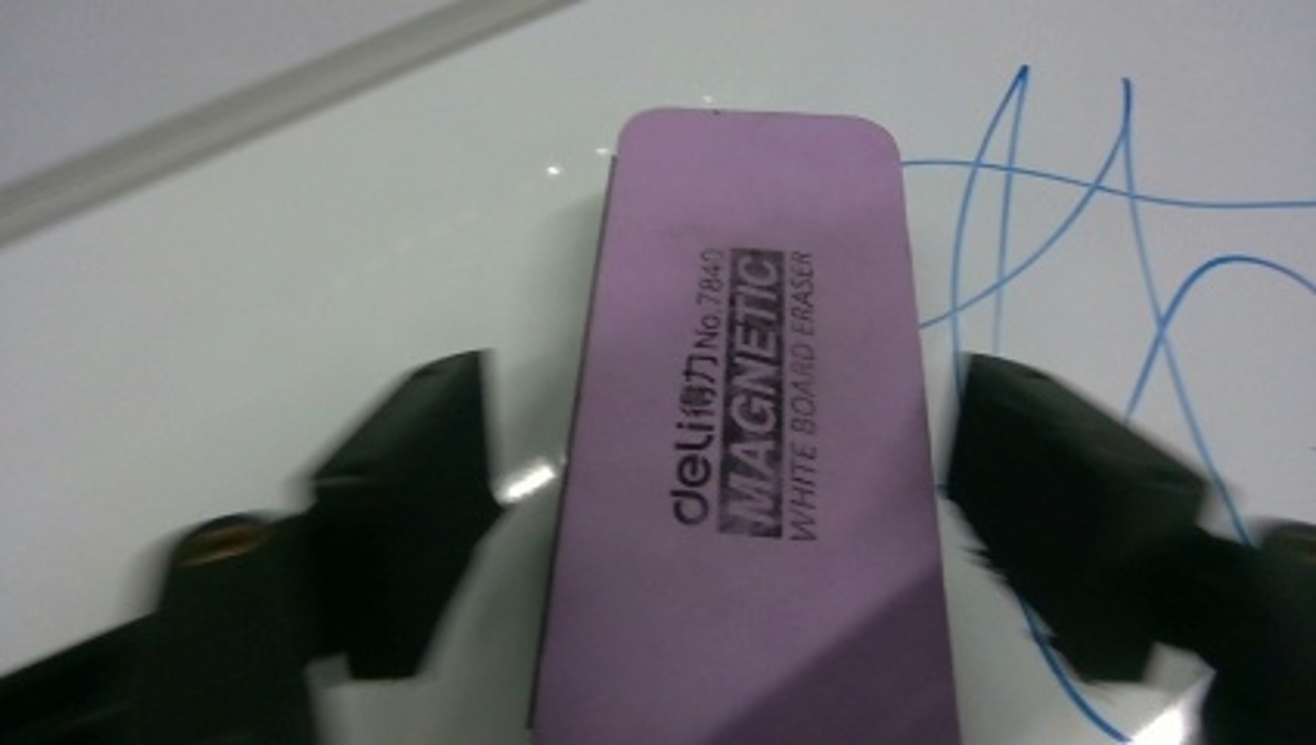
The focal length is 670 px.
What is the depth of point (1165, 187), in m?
0.15
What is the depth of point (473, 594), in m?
0.11
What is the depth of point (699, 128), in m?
0.11
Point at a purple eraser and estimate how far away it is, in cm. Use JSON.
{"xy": [746, 622], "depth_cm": 7.6}
